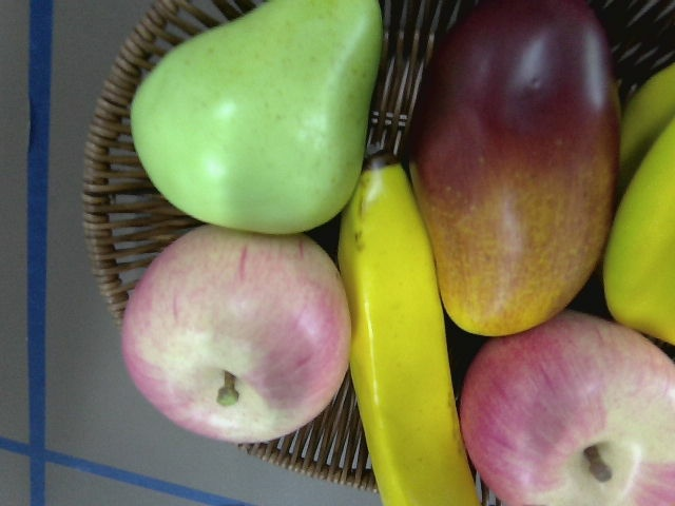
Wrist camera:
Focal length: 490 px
### Starting at the pink apple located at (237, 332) in the picture, which direction, left or right, leads horizontally to the banana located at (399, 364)?
Right.

### If this image had been mistakenly mirrored left-to-right, on which side of the banana would the pink apple appear, left or right?
Right.

